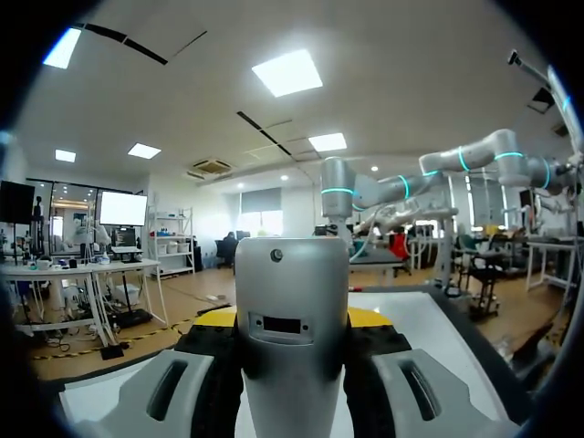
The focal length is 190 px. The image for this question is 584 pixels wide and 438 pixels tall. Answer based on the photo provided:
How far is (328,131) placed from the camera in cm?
287.3

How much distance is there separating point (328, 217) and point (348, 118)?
2.52m

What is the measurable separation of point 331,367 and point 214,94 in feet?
8.27

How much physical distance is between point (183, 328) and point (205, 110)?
2.68 metres

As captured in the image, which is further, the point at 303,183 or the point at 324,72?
the point at 303,183

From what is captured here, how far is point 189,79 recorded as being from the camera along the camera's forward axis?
4.526 feet

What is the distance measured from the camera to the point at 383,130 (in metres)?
2.70

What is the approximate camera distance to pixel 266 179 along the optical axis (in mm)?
4955

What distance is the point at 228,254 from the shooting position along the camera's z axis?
5.35m

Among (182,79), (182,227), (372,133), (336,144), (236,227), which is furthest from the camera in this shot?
(236,227)

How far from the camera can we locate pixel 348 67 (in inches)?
56.85

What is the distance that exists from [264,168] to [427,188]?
412.6 centimetres

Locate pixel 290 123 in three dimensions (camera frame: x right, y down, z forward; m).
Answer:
(-0.089, -1.544, 2.630)

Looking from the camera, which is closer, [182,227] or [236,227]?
[182,227]

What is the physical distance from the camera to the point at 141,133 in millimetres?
2082

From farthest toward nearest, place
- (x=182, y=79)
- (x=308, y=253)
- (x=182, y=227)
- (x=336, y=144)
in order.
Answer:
(x=182, y=227) → (x=336, y=144) → (x=182, y=79) → (x=308, y=253)

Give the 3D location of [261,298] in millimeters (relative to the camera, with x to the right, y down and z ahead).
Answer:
(-15, 31, 76)

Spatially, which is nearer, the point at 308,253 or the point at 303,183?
the point at 308,253

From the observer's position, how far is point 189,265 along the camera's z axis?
459.0cm

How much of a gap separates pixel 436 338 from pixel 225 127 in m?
3.16

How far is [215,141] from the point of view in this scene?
292.7 cm

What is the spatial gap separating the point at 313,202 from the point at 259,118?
3.08m

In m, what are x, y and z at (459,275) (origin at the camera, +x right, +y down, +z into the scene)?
(2.262, 0.685, 1.908)
